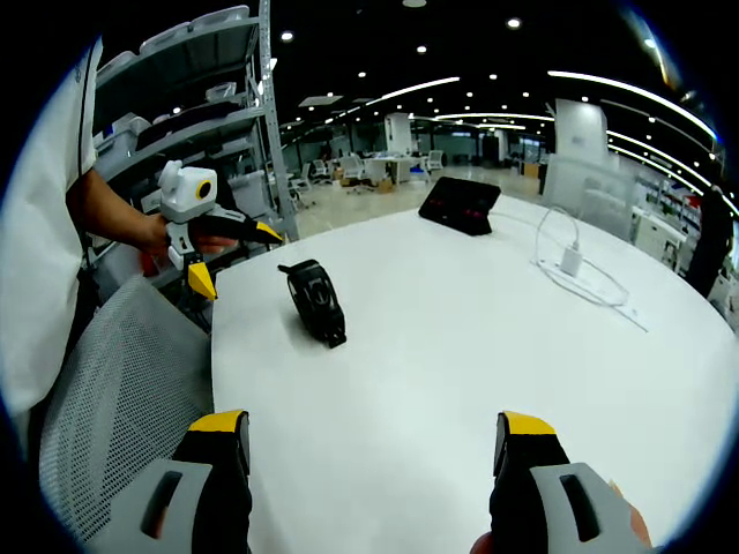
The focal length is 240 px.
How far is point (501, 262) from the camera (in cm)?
41.8
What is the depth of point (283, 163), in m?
0.89
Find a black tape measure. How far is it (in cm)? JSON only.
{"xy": [308, 283], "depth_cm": 27.2}
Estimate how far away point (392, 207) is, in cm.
316.2
